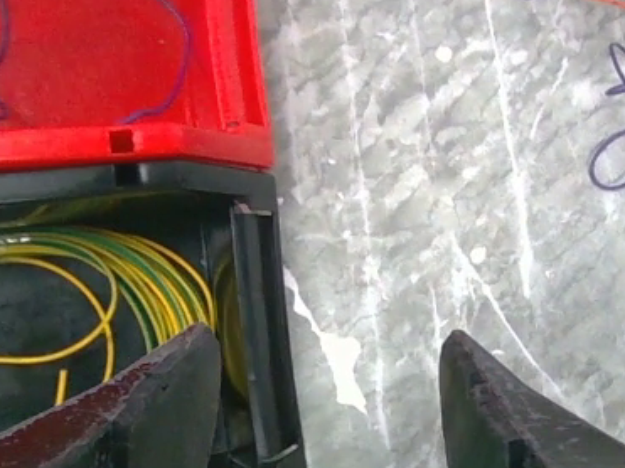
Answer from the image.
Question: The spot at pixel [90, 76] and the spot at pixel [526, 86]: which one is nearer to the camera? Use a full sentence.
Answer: Of the spot at pixel [90, 76] and the spot at pixel [526, 86], the shallower in depth is the spot at pixel [90, 76].

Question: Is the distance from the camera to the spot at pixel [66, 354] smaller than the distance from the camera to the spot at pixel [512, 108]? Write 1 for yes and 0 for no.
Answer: 1

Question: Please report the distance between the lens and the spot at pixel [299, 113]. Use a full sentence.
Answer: The spot at pixel [299, 113] is at a depth of 319 mm.

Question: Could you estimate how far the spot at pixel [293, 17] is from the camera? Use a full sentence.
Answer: The z-distance from the camera to the spot at pixel [293, 17] is 321 mm.

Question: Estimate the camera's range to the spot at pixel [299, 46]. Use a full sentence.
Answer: The range from the camera to the spot at pixel [299, 46] is 321 mm.

